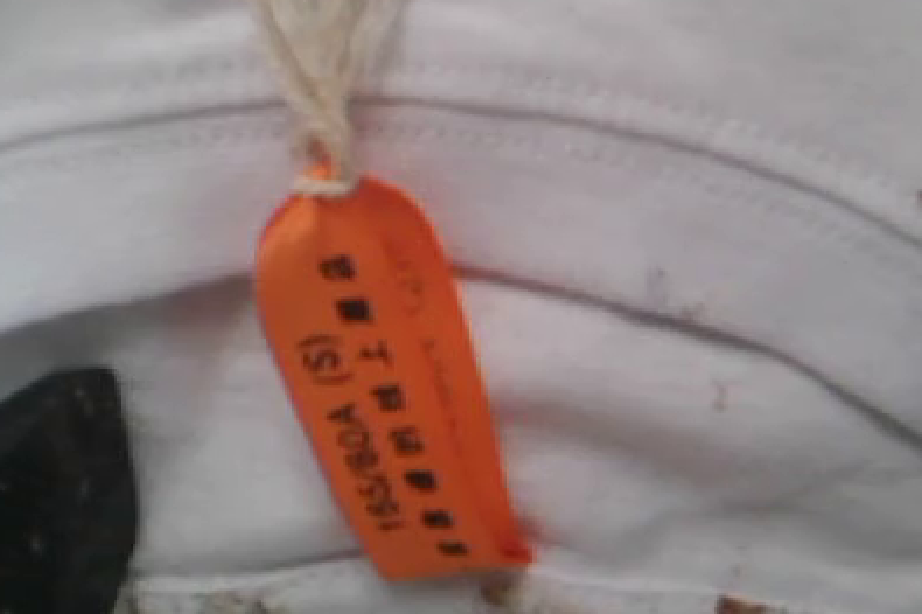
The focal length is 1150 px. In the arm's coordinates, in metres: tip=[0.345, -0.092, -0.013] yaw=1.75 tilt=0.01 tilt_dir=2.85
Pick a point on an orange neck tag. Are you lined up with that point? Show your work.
Orange neck tag: at (390, 377)
Going straight down, the gripper lands at: (577, 433)
Offset right in the picture ~ -0.018 m
Offset up in the picture ~ 0.012 m
Picture right, in the arm's axes = (cos(yaw), sin(yaw)) = (cos(1.75), sin(1.75)) = (-0.178, 0.984)
Picture up, in the arm's axes = (-sin(yaw), cos(yaw)) = (-0.984, -0.178)
Move = offset right * picture right + offset up * picture up = -0.018 * (-0.178, 0.984) + 0.012 * (-0.984, -0.178) = (-0.009, -0.020) m
Target = tip + move = (0.345, -0.092) + (-0.009, -0.020) = (0.336, -0.112) m
Length of the move = sqrt((-0.009)**2 + (-0.020)**2) = 0.022 m
Lined up (within 0.02 m)? 0.022 >= 0.02, so no
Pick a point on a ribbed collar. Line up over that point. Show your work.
Ribbed collar: at (752, 215)
Going straight down, the gripper lands at: (577, 433)
Offset right in the picture ~ 0.017 m
Offset up in the picture ~ 0.024 m
Picture right, in the arm's axes = (cos(yaw), sin(yaw)) = (cos(1.75), sin(1.75)) = (-0.178, 0.984)
Picture up, in the arm's axes = (-sin(yaw), cos(yaw)) = (-0.984, -0.178)
Move = offset right * picture right + offset up * picture up = 0.017 * (-0.178, 0.984) + 0.024 * (-0.984, -0.178) = (-0.027, 0.012) m
Target = tip + move = (0.345, -0.092) + (-0.027, 0.012) = (0.318, -0.080) m
Length of the move = sqrt((-0.027)**2 + 0.012**2) = 0.030 m
Lined up before moving (within 0.02 m)? 0.030 >= 0.02, so no
